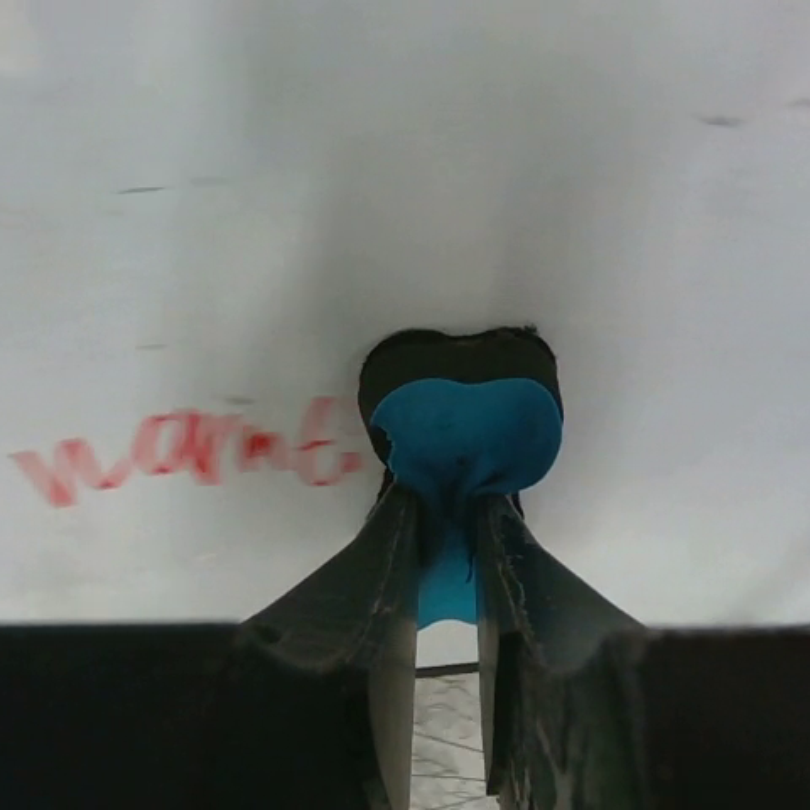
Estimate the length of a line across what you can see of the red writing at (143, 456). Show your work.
Physical size ≈ 6.7 cm
Opposite edges: (18, 468), (336, 440)
Size in pixels = √((336 − 18)² + (468 − 440)²) = 319 px
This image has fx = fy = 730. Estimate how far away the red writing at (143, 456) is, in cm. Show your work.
Depth = focal length × physical size / size in pixels = 730 × 6.7 / 319 = 15.3 cm
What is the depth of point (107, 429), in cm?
14.5
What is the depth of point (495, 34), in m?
0.098
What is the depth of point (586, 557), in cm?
19.6
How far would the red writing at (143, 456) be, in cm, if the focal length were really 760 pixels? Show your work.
Depth = focal length × physical size / size in pixels = 760 × 6.7 / 319 = 16.0 cm
